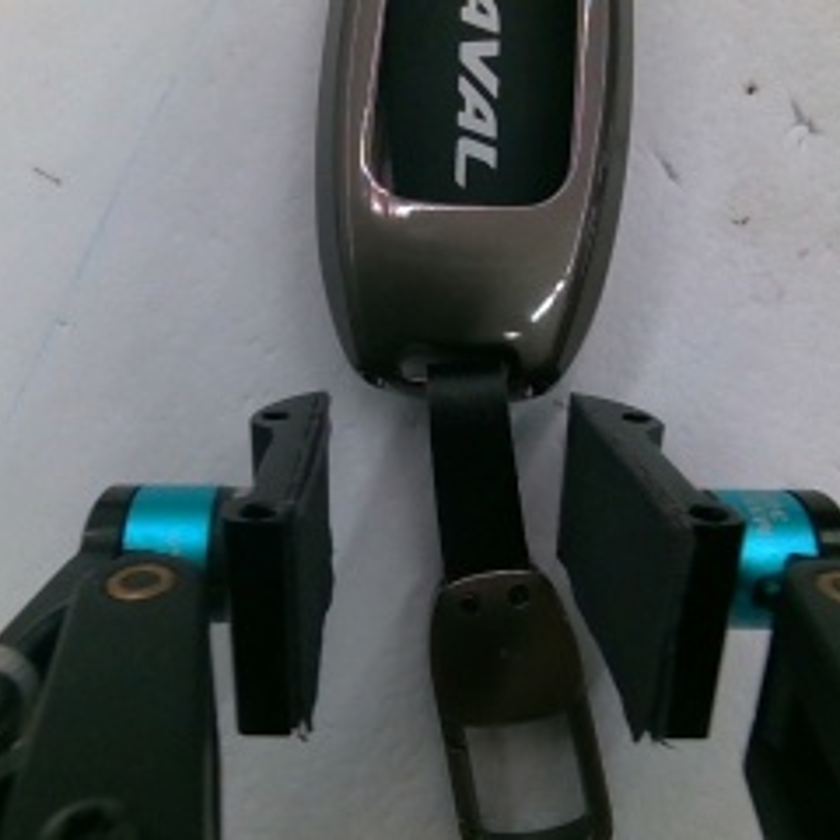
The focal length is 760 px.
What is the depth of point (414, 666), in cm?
11.2
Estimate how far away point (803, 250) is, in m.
0.109
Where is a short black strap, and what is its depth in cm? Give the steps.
Location: (481, 509)
Edge pixels: (462, 363), (487, 568)
Size in pixels = sqrt((487 - 462)**2 + (568 - 363)**2) = 207 px
Real size ~ 2.6 cm
Distance from the camera = focal length * real size / size in pixels = 760 * 2.6 / 207 = 9.5 cm
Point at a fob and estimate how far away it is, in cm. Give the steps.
Location: (474, 96)
Edge pixels: (320, 197), (617, 197)
Size in pixels = 617 - 320 = 297 px
Real size ~ 3.8 cm
Distance from the camera = focal length * real size / size in pixels = 760 * 3.8 / 297 = 9.7 cm
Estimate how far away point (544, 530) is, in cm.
10.4
